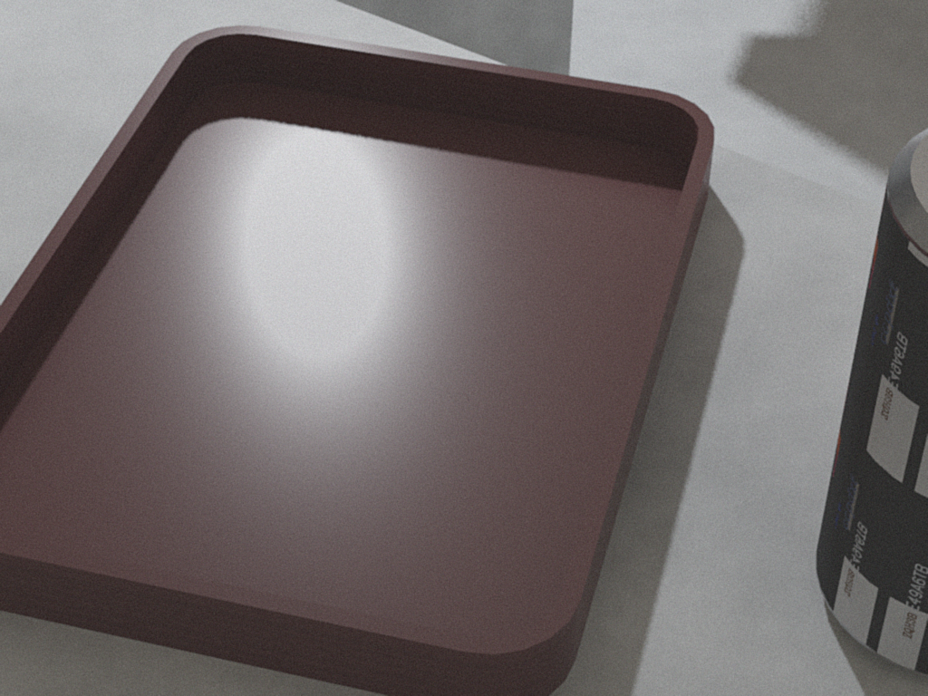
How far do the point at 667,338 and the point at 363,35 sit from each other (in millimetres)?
176

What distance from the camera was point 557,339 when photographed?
0.554m

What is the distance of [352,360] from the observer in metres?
0.546

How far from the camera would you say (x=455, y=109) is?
0.631 metres

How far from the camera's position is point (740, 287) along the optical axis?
57.6 cm

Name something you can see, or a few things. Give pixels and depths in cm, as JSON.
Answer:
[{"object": "tray", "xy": [346, 362], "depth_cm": 54.5}]

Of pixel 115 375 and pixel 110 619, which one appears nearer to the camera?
pixel 110 619

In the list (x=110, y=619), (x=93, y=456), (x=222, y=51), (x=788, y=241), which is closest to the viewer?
(x=110, y=619)

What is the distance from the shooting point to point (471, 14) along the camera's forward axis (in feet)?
2.910

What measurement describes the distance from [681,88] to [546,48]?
8.6 cm

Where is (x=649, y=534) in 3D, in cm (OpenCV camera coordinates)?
(4.6, 4.6, 50.3)

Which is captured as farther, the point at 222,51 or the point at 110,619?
the point at 222,51

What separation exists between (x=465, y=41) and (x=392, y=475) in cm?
41.8

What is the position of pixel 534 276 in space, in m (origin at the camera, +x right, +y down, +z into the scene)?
(0.020, -0.020, 0.574)

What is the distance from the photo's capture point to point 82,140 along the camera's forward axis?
62.5cm

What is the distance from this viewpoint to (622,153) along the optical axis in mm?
619

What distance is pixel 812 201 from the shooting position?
607 millimetres

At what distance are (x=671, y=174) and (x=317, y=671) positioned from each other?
0.711ft
